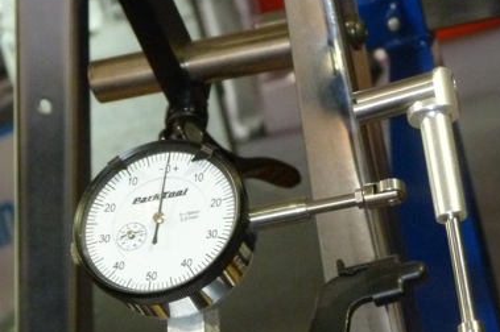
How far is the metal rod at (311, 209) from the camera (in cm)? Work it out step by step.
Opposite edges: (249, 226), (404, 189)
Actual size ≈ 5.3 cm
Size in the image = √((404 - 249)² + (226 - 189)²) = 159 px
Focal length ≈ 1740 px
Distance from the camera = focal length × actual size / size in the image = 1740 × 5.3 / 159 = 58.0 cm
